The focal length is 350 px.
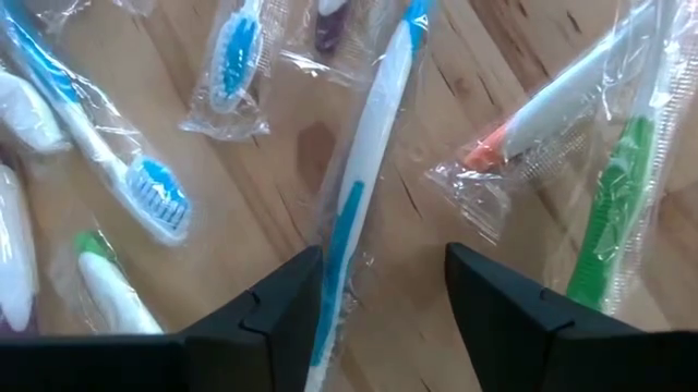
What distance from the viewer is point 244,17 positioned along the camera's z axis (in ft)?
0.356

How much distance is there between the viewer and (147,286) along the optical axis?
0.414 feet

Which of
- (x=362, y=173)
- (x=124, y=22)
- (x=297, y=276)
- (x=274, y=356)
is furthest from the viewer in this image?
(x=124, y=22)

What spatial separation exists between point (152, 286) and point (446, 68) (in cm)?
12.5

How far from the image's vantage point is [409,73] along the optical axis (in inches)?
4.32

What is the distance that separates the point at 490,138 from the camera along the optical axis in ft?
0.343

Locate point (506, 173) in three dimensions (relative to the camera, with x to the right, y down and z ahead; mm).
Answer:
(44, -6, 103)

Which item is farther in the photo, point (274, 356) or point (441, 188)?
point (441, 188)

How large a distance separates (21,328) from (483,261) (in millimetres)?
160

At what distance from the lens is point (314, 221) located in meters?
0.116

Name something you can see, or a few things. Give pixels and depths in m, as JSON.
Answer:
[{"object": "wrapped white-and-blue toothbrush", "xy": [365, 163], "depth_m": 0.105}]

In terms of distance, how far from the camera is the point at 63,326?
0.131 meters

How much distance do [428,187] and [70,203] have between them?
13.0 cm

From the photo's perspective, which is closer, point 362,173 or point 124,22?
point 362,173

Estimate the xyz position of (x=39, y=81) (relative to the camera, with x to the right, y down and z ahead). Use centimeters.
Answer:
(-11.2, -4.0, 12.3)

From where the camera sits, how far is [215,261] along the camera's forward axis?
121 mm

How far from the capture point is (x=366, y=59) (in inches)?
4.33

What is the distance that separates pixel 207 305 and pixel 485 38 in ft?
0.413
